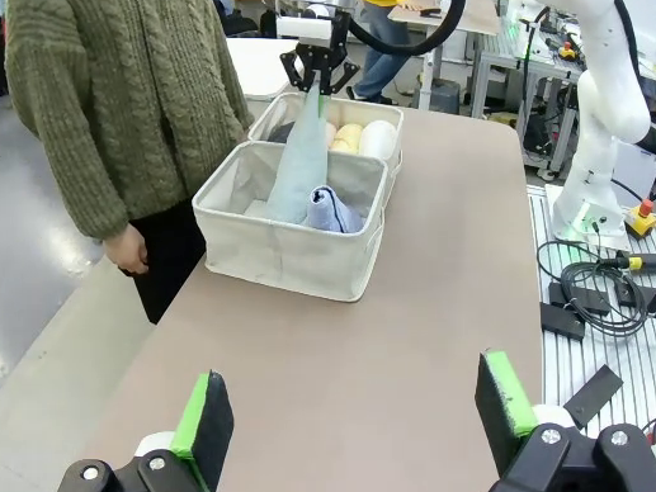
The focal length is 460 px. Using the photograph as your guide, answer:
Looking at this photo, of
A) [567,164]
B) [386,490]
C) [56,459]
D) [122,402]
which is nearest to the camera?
[386,490]

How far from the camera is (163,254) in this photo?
0.934 meters

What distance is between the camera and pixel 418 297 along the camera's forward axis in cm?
73.8

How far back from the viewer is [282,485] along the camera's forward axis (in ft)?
1.667

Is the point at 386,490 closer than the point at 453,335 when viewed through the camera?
Yes

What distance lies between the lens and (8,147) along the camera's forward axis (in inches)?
117.51

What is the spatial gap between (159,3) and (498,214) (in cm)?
76.5

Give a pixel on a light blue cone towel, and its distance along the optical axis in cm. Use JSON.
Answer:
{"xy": [331, 207], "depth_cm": 64.3}

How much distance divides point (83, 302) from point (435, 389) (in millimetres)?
1727

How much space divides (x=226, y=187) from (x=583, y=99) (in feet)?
2.776

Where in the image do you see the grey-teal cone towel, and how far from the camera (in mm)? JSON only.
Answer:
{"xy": [301, 159], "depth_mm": 718}

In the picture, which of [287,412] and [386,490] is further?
[287,412]

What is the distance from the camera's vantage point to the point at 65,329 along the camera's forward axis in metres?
1.719

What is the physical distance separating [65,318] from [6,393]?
0.432m

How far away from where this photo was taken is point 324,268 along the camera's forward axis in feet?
2.264

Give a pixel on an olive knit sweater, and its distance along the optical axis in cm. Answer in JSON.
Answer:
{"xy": [122, 71], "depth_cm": 67.5}

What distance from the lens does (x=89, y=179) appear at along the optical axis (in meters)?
0.682

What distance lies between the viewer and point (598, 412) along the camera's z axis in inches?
27.69

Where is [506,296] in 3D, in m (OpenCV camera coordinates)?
(0.304, 0.085, 0.739)

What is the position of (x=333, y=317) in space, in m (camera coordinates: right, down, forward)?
(0.008, 0.111, 0.706)
